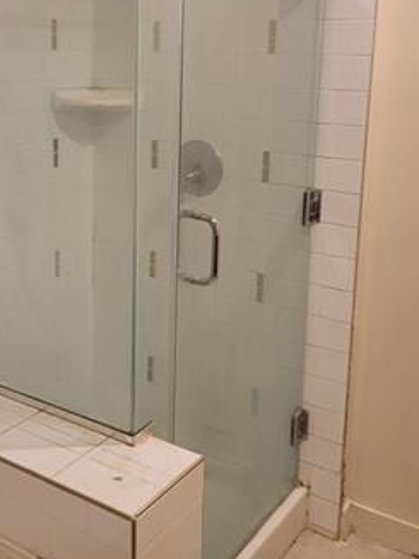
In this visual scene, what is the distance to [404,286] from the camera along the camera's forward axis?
7.39ft

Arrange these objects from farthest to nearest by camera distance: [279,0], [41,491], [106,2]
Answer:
[106,2]
[279,0]
[41,491]

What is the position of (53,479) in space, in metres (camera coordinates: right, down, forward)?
(-0.33, 0.41, 1.54)

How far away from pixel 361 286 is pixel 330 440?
1.70 feet

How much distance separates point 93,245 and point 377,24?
125 cm

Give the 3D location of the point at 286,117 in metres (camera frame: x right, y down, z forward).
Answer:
(0.23, -0.48, 2.11)

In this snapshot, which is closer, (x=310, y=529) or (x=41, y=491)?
(x=41, y=491)

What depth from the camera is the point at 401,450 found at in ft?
7.90

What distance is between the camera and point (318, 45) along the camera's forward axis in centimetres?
212

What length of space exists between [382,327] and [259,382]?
420 mm

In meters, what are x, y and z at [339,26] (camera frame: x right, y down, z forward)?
(0.38, -0.74, 2.07)

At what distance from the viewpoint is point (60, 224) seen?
8.27 ft

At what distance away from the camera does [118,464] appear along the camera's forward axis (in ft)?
5.24

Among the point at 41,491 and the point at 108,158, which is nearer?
the point at 41,491

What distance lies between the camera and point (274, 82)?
2045 mm

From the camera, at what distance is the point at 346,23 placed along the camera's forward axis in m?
2.06

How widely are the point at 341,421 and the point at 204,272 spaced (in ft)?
2.32

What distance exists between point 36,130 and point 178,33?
87 cm

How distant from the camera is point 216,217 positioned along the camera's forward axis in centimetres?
203

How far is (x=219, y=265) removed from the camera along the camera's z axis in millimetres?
2084

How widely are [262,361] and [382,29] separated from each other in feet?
3.46

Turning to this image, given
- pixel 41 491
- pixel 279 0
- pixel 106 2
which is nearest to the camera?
pixel 41 491

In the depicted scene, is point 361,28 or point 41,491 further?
point 361,28
